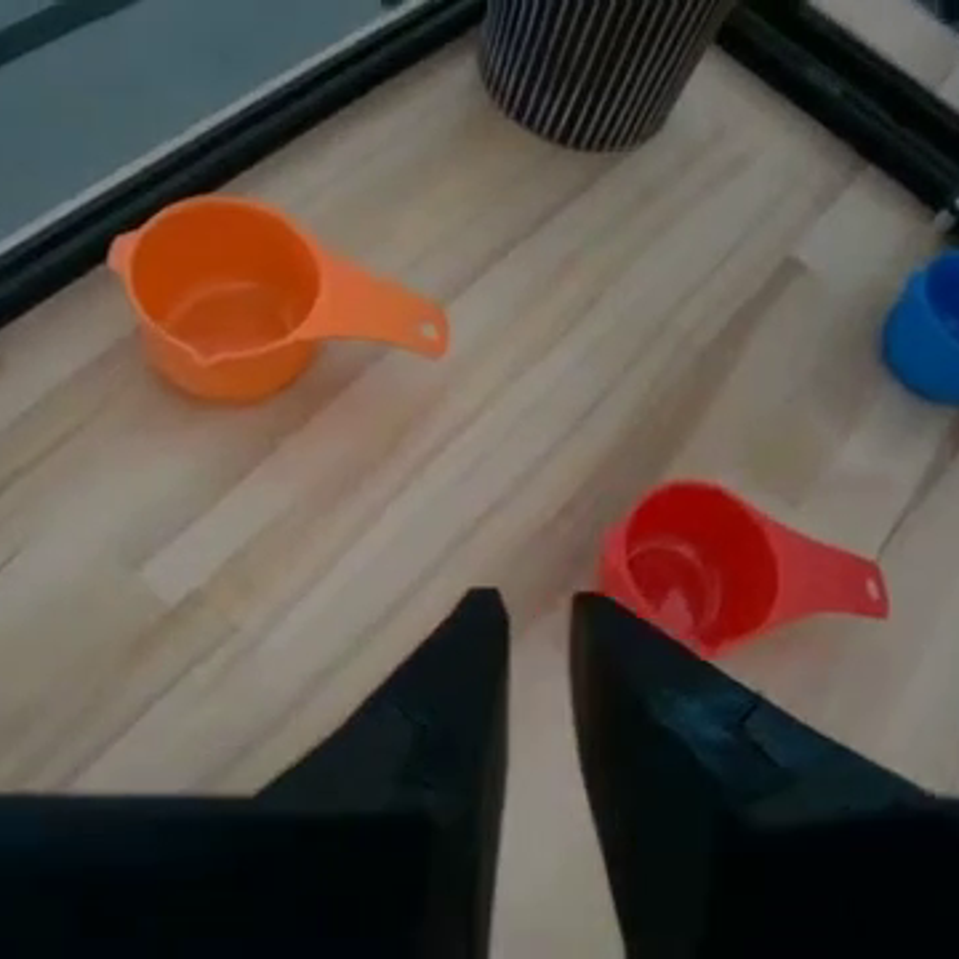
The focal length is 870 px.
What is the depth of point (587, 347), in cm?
46.4
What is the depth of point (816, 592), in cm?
38.2
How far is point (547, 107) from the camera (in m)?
0.502
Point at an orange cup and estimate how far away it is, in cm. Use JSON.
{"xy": [243, 291], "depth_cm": 42.7}
